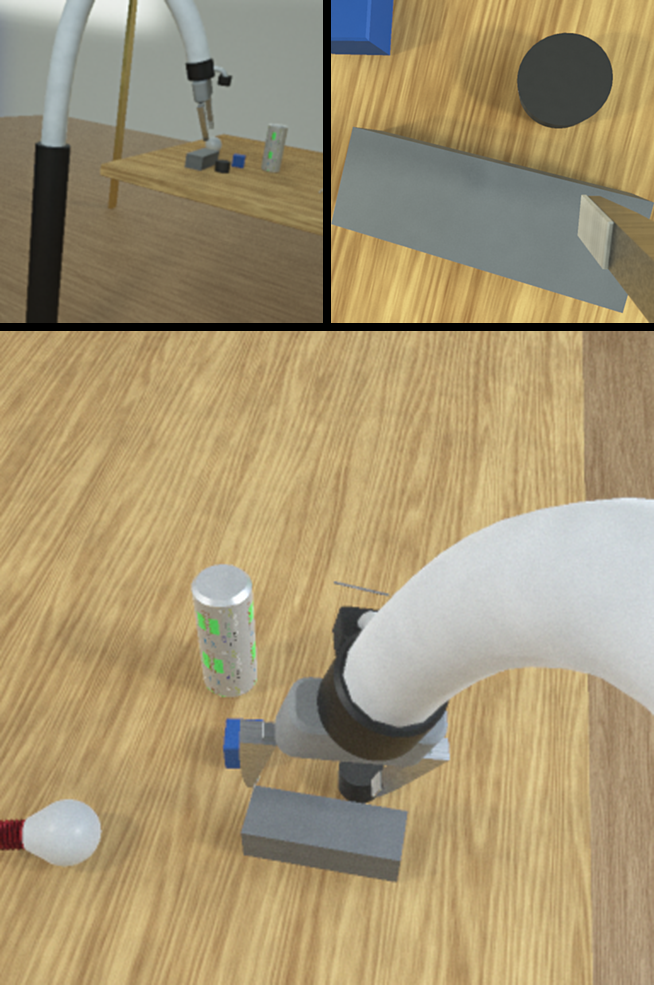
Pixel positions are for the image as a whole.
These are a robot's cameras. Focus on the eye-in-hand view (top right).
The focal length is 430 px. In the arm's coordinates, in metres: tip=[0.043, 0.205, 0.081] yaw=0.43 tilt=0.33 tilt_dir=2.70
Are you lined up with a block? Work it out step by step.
Block: pixel (477, 213)
Where the gripper would land: (457, 199)
Gap right in the image ≈ 0.009 m
Gap up in the image ≈ -0.005 m
Image right, in the arm's axes = (cos(yaw), sin(yaw)) = (cos(0.43), sin(0.43)) = (0.909, 0.417)
Image up, in the arm's axes = (-sin(yaw), cos(yaw)) = (-0.417, 0.909)
Move = gap right × image right + gap up × image up = 0.009 × (0.909, 0.417) + (-0.005) × (-0.417, 0.909) = (0.010, -0.001) m
New position = tip + move = (0.043, 0.205) + (0.010, -0.001) = (0.053, 0.204) m
Distance to move = √(0.010² + (-0.001)²) = 0.010 m
Lined up (within 0.02 m)? 0.010 < 0.02, so yes
